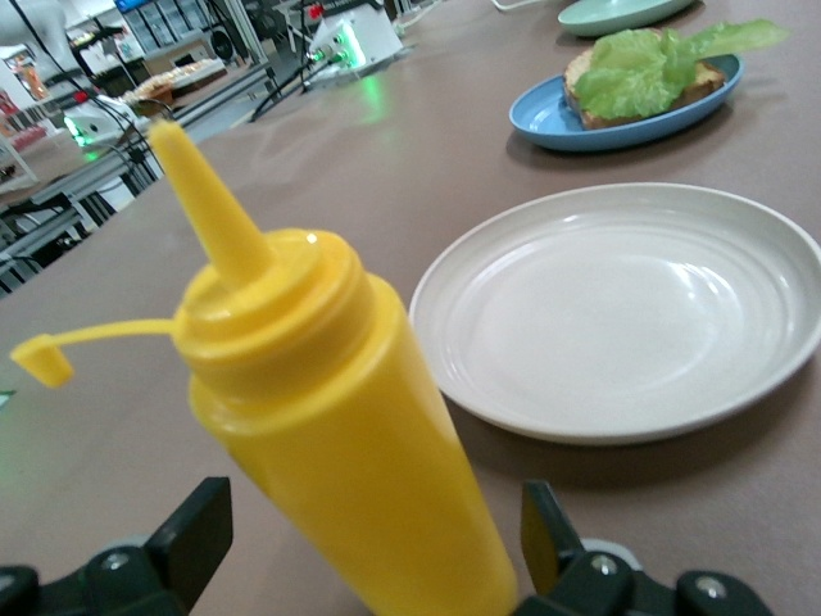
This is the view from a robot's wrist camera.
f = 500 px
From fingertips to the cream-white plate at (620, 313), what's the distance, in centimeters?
16.8 cm
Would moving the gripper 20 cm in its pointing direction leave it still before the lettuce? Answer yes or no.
yes
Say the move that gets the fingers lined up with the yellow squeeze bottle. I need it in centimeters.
left: 0.8 cm / up: 5.4 cm
